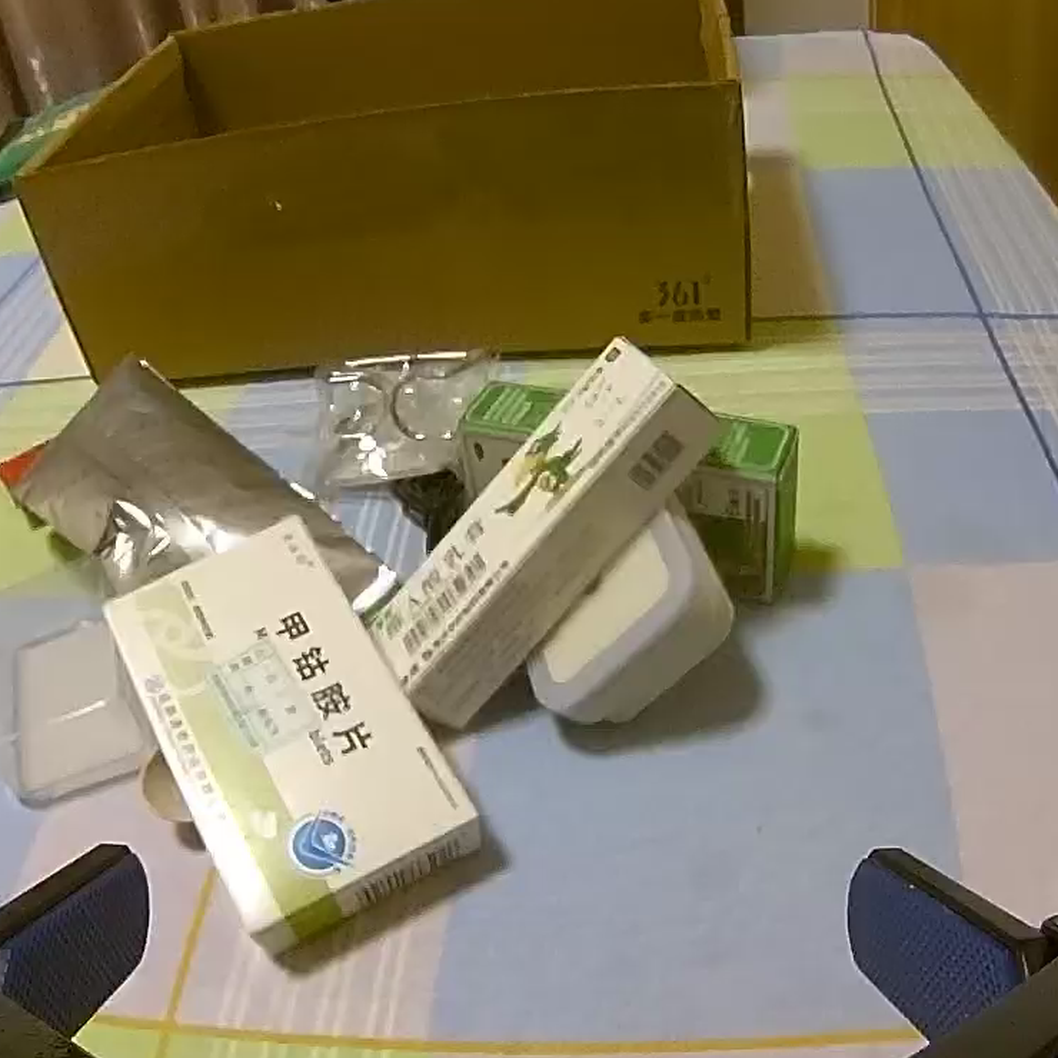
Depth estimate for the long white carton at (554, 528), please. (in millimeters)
316 millimeters.
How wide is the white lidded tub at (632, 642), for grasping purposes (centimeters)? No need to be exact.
4 centimeters.
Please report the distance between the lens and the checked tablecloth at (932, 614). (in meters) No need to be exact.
0.35 meters.
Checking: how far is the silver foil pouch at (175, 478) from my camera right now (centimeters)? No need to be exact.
39 centimeters.
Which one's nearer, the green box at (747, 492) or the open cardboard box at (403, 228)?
The green box.
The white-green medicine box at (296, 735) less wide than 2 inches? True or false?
False.
